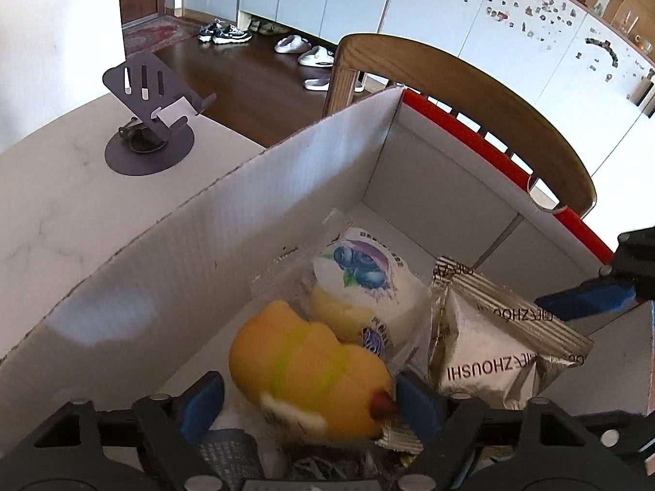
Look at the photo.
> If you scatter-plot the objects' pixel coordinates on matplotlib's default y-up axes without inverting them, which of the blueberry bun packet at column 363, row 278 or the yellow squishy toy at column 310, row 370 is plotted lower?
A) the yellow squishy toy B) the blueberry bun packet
B
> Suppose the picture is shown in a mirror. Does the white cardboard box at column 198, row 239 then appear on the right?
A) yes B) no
A
